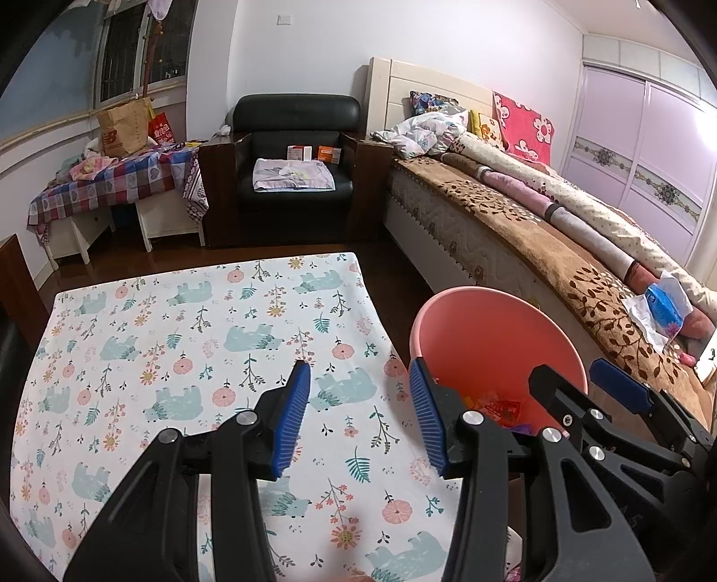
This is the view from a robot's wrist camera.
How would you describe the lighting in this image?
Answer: The room is brightly lit, with the wardrobe at the right edge appearing somewhat overexposed.
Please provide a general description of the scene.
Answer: The photo shows a bedroom with a table in the foreground covered by a white cloth printed with flowers and animals, beside a pink bucket. A black armchair stands at the back, with a bed bearing folded bedding and pillows to its right and a lilac wardrobe beyond. Black gripper parts with blue ridged pads extend into the view from below.
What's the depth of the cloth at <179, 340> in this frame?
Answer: 0.258 m
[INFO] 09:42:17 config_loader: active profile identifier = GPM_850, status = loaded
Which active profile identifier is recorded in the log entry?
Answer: GPM_850
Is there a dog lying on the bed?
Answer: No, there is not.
